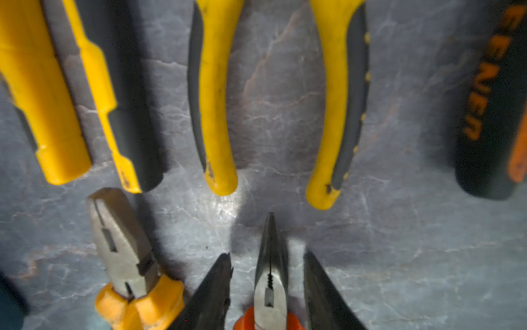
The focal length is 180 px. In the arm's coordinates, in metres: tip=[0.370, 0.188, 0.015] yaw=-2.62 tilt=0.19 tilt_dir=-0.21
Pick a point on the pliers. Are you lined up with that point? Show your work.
Pliers: at (344, 51)
Where the gripper would land: (265, 265)
Gap right in the picture ≈ 0.024 m
Gap up in the picture ≈ 0.089 m
Picture right, in the arm's axes = (cos(yaw), sin(yaw)) = (cos(-2.62), sin(-2.62)) = (-0.867, -0.498)
Picture up, in the arm's axes = (-sin(yaw), cos(yaw)) = (0.498, -0.867)
Move = gap right × picture right + gap up × picture up = 0.024 × (-0.867, -0.498) + 0.089 × (0.498, -0.867) = (0.024, -0.089) m
New position = tip + move = (0.370, 0.188) + (0.024, -0.089) = (0.394, 0.099) m
Length of the move = √(0.024² + (-0.089)²) = 0.092 m
Lined up (within 0.02 m)? 0.092 ≥ 0.02, so no
